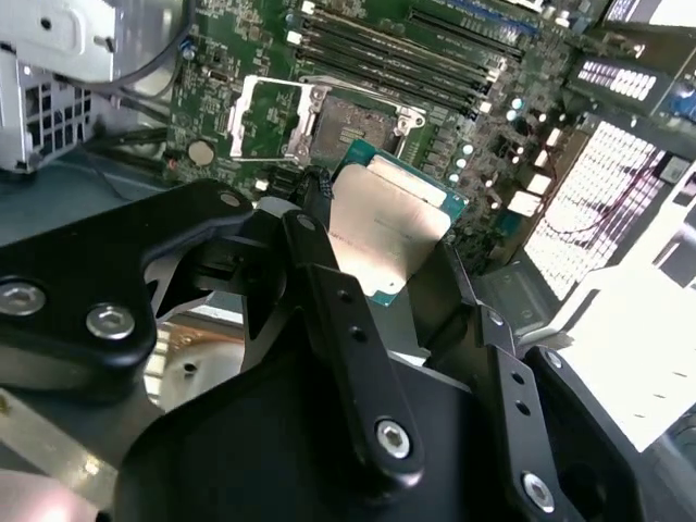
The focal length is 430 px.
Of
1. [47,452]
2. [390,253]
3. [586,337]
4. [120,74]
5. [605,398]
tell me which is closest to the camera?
[47,452]

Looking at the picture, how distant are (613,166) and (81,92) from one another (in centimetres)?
38.6

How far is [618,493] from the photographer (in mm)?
84

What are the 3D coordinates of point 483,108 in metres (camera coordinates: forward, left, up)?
(0.320, -0.102, 0.112)

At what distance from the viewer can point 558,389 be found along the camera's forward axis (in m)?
0.106

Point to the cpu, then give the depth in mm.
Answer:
(381, 212), 149 mm

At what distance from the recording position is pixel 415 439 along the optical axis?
0.217ft

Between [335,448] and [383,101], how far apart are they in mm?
310

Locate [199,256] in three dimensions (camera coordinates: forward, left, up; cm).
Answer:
(10.3, 3.5, 0.0)

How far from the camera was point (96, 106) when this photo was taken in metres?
0.349

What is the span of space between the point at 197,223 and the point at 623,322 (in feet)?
1.699

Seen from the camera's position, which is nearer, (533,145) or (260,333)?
(260,333)

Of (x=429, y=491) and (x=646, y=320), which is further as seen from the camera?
(x=646, y=320)

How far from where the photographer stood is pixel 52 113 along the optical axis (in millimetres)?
296

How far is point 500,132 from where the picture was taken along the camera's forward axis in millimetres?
348

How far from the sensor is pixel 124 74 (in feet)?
0.880

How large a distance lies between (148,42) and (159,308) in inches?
12.09

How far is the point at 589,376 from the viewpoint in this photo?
0.519 metres
